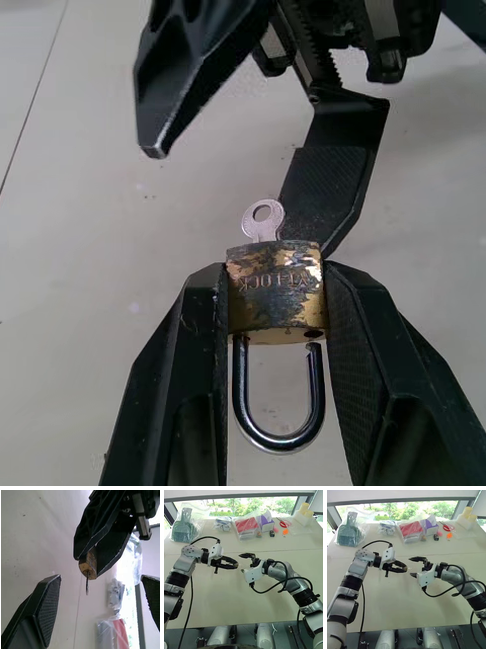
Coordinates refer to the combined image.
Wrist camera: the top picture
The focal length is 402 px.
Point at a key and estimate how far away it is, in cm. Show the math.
Location: (260, 220)
Endpoints: (242, 220), (282, 220)
Size in pixels = 282 − 242 = 40 px
Physical size ≈ 1.1 cm
Depth = focal length × physical size ÷ size in pixels = 402 × 1.1 ÷ 40 = 11.1 cm
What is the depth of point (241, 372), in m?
0.086
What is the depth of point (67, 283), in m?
0.221
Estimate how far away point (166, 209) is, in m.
0.246
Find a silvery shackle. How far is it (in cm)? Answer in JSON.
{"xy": [279, 444], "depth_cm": 8.0}
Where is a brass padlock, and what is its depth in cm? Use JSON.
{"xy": [276, 295], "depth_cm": 9.1}
